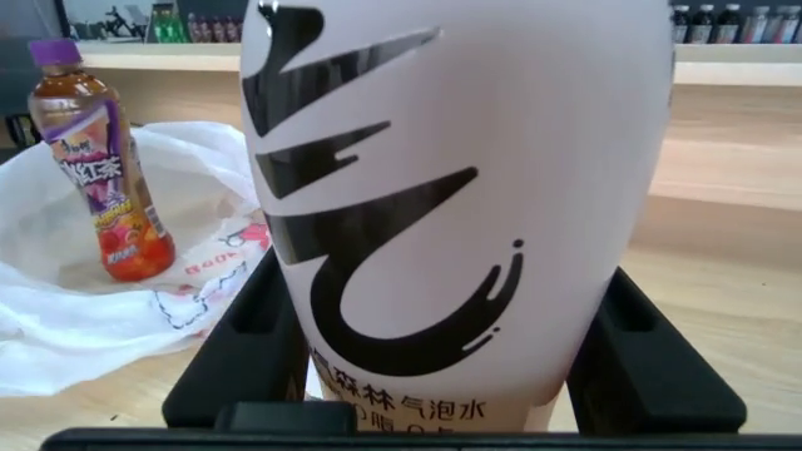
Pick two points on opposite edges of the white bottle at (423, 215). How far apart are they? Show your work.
True size ≈ 6.0 cm
Opposite edges: (267, 215), (635, 215)
Size in pixels = 635 − 267 = 368 px
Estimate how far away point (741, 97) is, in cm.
43.4
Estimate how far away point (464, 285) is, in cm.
6.3
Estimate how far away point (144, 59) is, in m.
0.559
